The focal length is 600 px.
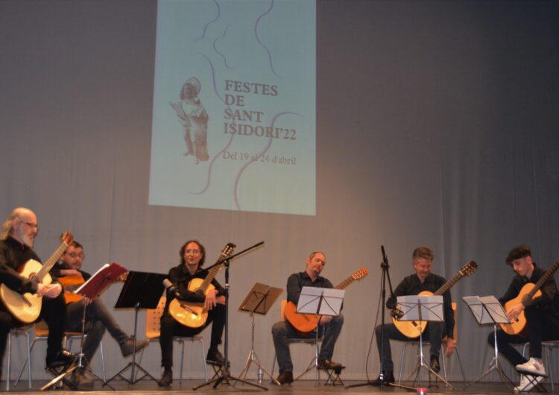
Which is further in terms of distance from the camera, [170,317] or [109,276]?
[170,317]

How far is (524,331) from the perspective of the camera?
556 cm

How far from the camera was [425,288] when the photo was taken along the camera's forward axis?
597 centimetres

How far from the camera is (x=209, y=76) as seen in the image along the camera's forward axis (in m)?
6.80

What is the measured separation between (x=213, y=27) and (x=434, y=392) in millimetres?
4537

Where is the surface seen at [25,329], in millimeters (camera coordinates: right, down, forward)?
(-2016, 1045, 4781)

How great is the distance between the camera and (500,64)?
8070 millimetres

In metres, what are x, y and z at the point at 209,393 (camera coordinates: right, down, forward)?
(-0.49, 1.37, 4.21)

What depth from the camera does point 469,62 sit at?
7.97 meters

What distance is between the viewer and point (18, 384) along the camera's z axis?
5.24 meters

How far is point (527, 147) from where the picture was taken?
7.96m

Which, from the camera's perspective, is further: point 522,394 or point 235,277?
point 235,277

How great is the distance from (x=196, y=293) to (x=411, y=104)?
3.92 metres

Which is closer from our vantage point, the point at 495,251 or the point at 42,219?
the point at 42,219

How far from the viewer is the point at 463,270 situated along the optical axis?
222 inches

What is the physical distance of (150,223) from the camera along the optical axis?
6402 millimetres

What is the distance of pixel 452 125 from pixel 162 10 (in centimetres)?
387

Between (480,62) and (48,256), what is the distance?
587 cm

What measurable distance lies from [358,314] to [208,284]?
2258mm

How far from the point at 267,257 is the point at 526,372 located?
9.56 ft

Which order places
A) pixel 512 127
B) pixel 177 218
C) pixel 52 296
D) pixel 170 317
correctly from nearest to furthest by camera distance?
1. pixel 52 296
2. pixel 170 317
3. pixel 177 218
4. pixel 512 127

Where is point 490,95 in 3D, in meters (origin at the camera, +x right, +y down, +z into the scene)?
(2.79, -1.35, 7.96)

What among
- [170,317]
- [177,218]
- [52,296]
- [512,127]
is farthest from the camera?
[512,127]
